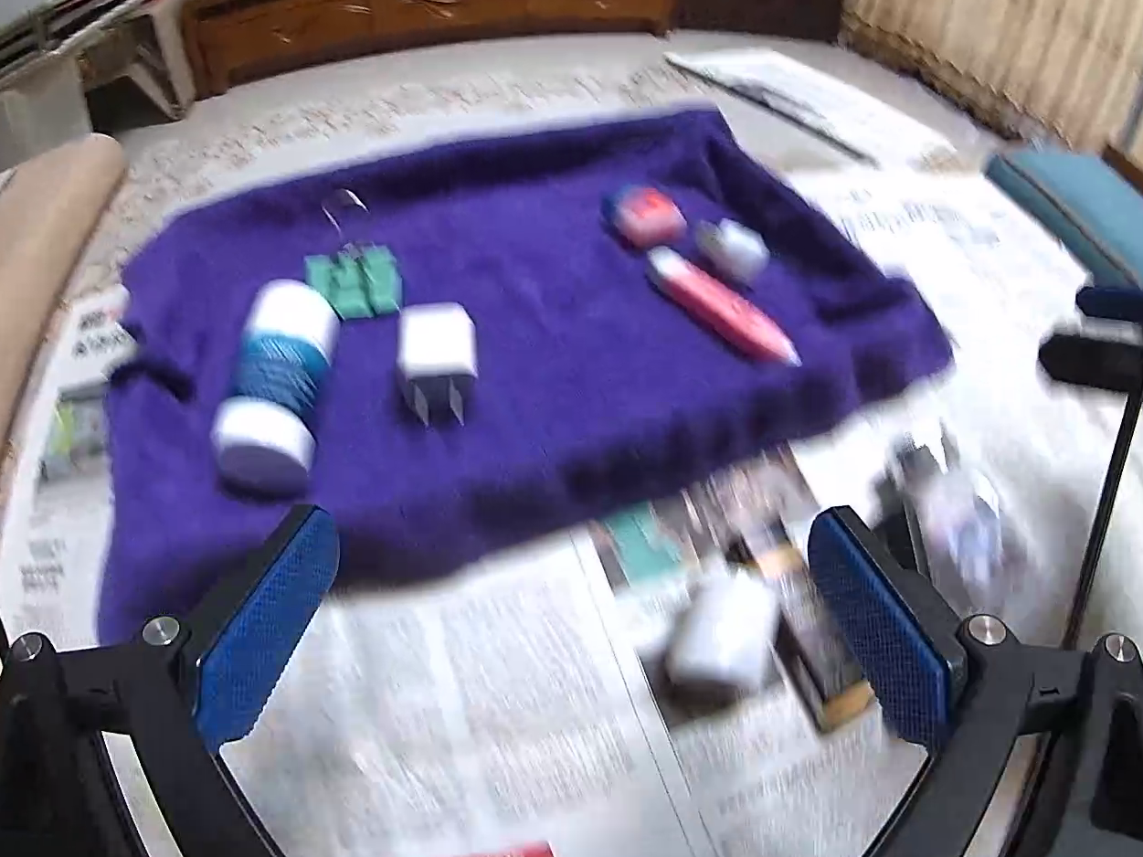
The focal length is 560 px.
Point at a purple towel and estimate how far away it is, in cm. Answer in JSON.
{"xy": [547, 392], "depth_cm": 22.1}
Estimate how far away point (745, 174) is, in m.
0.307
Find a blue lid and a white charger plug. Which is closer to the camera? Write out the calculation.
Blue lid: pixel (643, 214), depth ≈ 28.0 cm
White charger plug: pixel (438, 360), depth ≈ 19.6 cm
Depths: 19.6 < 28.0
Closer: white charger plug
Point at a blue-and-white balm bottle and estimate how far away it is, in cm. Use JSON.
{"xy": [278, 369], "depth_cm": 17.9}
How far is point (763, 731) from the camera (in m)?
0.138
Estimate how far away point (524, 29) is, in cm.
183.1
